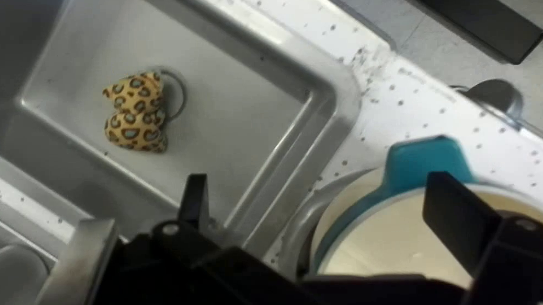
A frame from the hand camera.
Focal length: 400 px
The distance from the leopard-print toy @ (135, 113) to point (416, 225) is 0.208 metres.
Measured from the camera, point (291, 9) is 0.241 metres away.
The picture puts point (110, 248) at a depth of 0.103 metres.
